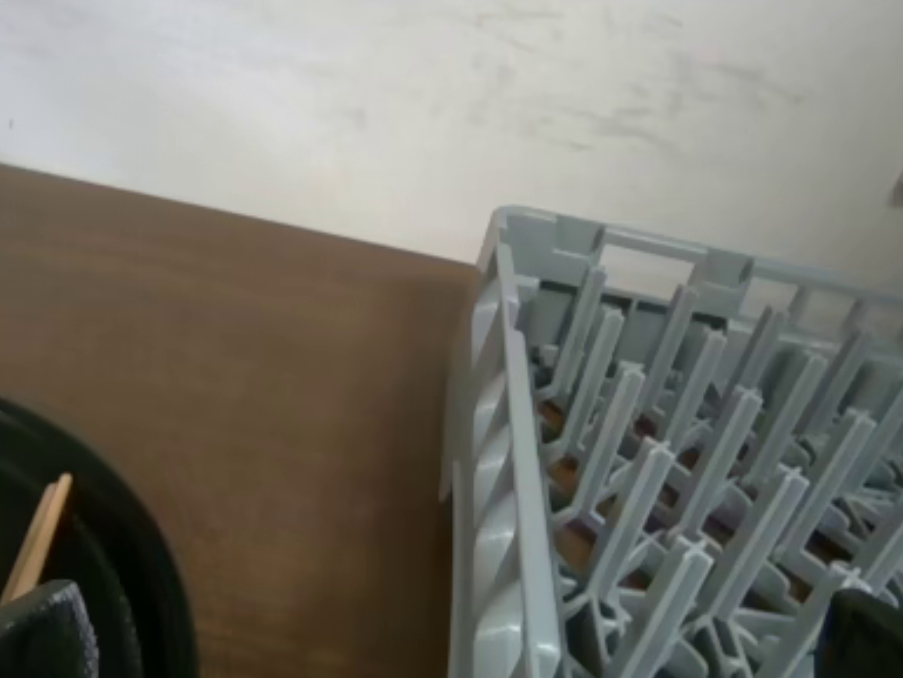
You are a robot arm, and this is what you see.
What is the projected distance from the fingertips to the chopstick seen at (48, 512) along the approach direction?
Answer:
167 millimetres.
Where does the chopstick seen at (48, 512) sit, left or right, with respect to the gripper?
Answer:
My answer: left.
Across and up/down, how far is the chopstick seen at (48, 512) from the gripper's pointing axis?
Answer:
Shift 157 millimetres left and 108 millimetres down.
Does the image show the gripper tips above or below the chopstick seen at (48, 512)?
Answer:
In the image, the gripper tips are below the chopstick seen at (48, 512).
